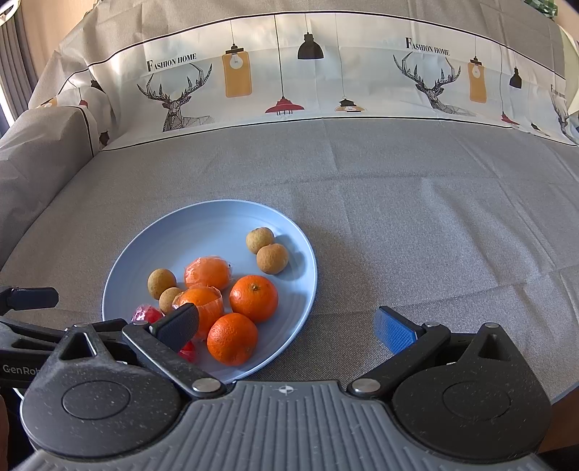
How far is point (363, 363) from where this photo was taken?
0.184m

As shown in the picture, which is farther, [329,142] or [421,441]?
[329,142]

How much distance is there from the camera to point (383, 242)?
0.265 metres

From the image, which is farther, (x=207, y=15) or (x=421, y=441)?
(x=207, y=15)

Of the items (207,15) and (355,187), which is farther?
(207,15)

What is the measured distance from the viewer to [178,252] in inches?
10.75

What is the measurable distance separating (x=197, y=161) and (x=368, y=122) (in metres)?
0.318

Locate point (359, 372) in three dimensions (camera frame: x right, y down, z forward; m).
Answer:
(0.055, 0.095, 0.180)

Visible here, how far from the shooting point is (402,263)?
24.5 cm

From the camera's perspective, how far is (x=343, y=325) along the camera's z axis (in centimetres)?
20.7

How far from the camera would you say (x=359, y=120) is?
0.470 m

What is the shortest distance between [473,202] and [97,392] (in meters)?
0.395

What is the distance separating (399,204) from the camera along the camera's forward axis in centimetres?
30.3

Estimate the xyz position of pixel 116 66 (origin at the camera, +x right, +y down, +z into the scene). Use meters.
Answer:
(-0.413, -0.433, 0.466)

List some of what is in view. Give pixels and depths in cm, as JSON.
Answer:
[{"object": "light blue plate", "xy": [216, 225], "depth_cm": 28.9}]

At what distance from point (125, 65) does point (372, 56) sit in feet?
1.929

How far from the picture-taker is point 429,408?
0.044m

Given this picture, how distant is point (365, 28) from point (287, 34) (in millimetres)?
178
